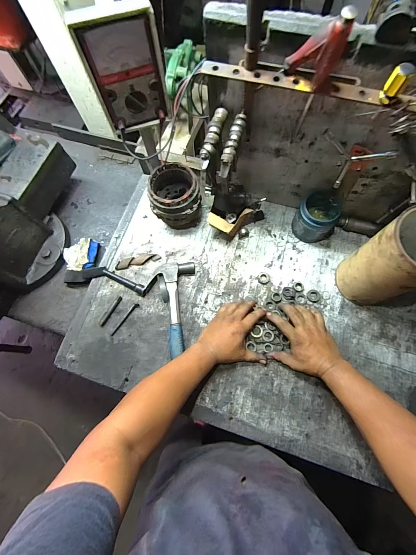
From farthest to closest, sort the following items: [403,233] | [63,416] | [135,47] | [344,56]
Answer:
1. [63,416]
2. [403,233]
3. [135,47]
4. [344,56]

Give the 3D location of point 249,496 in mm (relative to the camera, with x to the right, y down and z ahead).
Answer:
(50, 263, 306)

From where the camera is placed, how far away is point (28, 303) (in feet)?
2.220

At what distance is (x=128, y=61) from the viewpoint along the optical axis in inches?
16.43

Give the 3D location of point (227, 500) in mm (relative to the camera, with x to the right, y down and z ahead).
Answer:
(22, 260, 297)

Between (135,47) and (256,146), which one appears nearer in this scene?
(135,47)

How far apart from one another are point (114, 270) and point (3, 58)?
1240 millimetres

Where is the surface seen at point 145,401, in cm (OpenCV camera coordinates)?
(-9.5, 19.1, 39.2)

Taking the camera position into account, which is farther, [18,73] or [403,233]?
[18,73]

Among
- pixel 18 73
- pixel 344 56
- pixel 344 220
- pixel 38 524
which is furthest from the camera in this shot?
pixel 18 73

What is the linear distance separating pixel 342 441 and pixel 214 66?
2.404 ft

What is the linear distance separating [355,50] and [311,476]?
5.399 ft

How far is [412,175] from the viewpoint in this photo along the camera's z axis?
434 millimetres

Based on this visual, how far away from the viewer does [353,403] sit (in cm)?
44.0

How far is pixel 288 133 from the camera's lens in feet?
1.627

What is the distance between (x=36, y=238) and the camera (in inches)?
26.47

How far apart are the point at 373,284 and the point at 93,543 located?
1.835 feet

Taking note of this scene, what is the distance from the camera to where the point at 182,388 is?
0.455 m

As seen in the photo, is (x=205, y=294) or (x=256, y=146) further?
(x=205, y=294)

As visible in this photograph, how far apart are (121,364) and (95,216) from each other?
1.483 feet

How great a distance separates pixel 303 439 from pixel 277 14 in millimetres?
728

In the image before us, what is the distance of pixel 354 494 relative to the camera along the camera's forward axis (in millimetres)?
1214

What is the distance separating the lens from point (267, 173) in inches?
24.31
